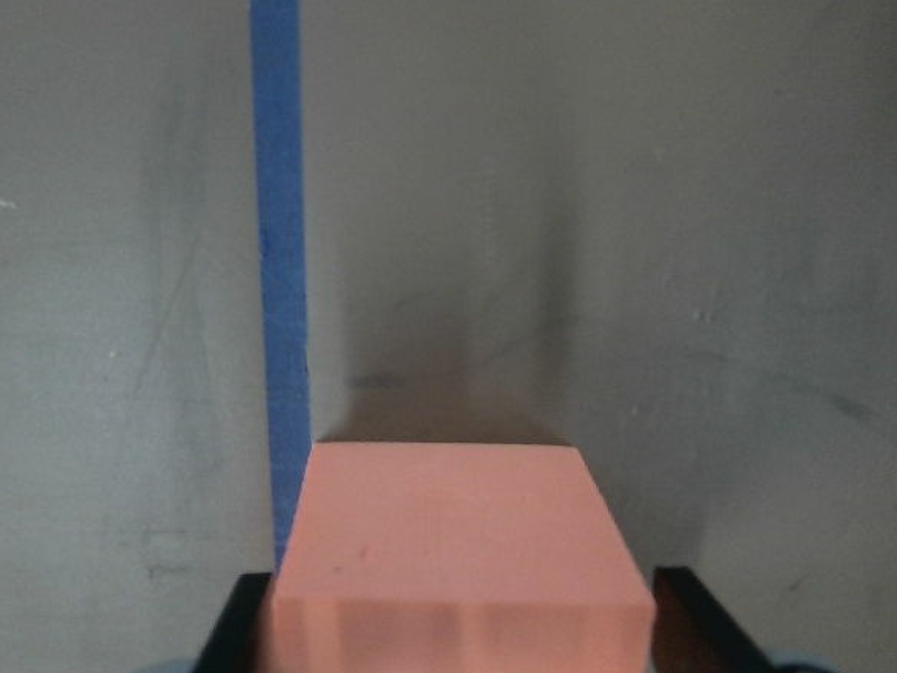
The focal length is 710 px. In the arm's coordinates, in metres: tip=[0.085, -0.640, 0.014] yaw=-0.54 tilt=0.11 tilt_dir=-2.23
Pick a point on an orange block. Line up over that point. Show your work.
Orange block: at (455, 573)
Spot straight below the gripper: (457, 553)
Error right in the image ≈ -0.003 m
Error up in the image ≈ 0.028 m (measured parallel to the ground, though from here the point appears below the landing spot)
Image right, in the arm's axes = (cos(yaw), sin(yaw)) = (cos(-0.54), sin(-0.54)) = (0.858, -0.514)
Image up, in the arm's axes = (-sin(yaw), cos(yaw)) = (0.514, 0.858)
Move = error right × image right + error up × image up = -0.003 × (0.858, -0.514) + 0.028 × (0.514, 0.858) = (0.012, 0.026) m
Goal = tip + move = (0.085, -0.640) + (0.012, 0.026) = (0.097, -0.614) m
Length of the move = √(0.012² + 0.026²) = 0.029 m
Lined up before the move (within 0.02 m)? 0.029 ≥ 0.02, so no
